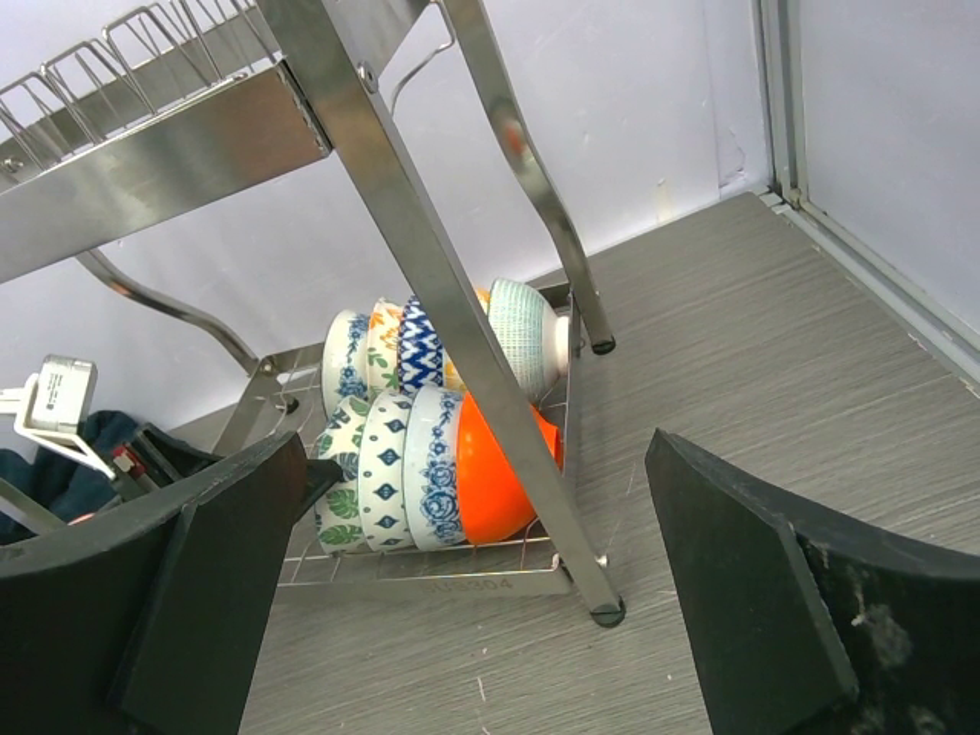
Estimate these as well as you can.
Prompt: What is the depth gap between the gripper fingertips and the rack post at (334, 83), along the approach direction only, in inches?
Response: Something like 3.8 inches.

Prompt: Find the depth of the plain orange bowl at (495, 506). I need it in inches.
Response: About 14.6 inches from the camera.

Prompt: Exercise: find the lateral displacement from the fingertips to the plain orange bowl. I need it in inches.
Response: About 0.4 inches to the right, I think.

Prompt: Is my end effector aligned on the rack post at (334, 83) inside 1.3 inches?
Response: no

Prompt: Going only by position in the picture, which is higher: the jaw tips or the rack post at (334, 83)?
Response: The rack post at (334, 83) is higher in the picture.

